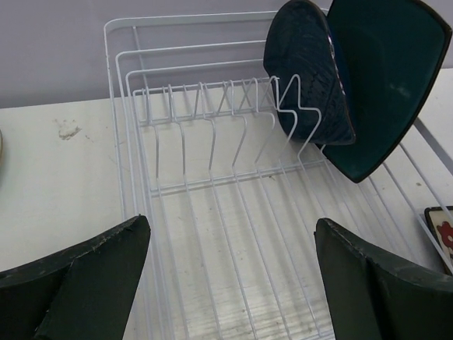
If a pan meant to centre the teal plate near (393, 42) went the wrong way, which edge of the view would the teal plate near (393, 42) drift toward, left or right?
right

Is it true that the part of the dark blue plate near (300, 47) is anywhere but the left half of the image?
yes

